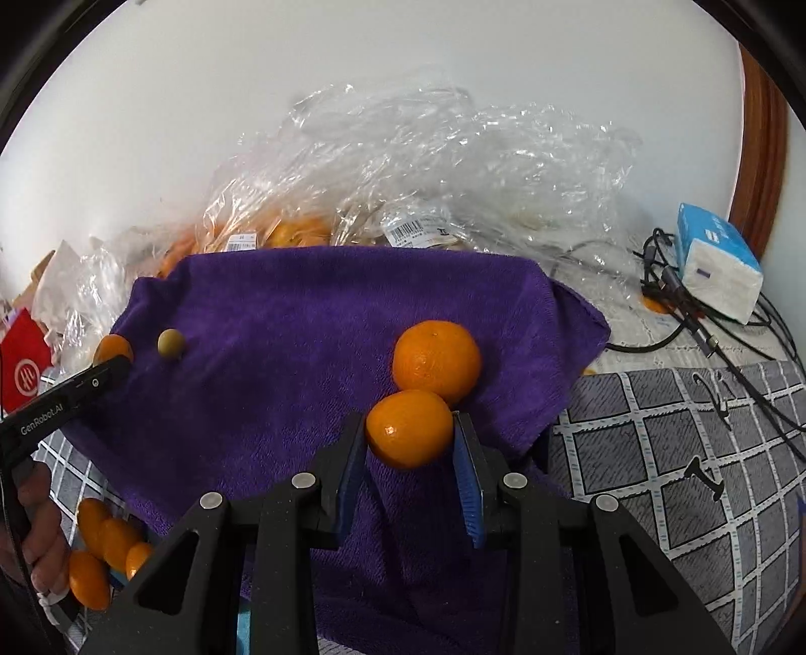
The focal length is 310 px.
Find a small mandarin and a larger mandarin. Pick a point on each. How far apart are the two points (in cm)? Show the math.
Small mandarin: pixel (409, 429), depth ≈ 10.2 cm
Larger mandarin: pixel (436, 362), depth ≈ 13.3 cm
Offset in the image plane ≈ 2.4 cm
Depth offset = 13.3 - 10.2 = 3.1 cm
Total distance = √(offset in the image plane² + depth offset²) = √(2.4² + 3.1²) = 3.9 cm
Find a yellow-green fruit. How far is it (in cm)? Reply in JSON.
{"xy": [170, 344], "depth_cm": 18.7}
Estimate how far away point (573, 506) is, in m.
0.068
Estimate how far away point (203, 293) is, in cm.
24.4
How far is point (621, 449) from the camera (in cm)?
12.1
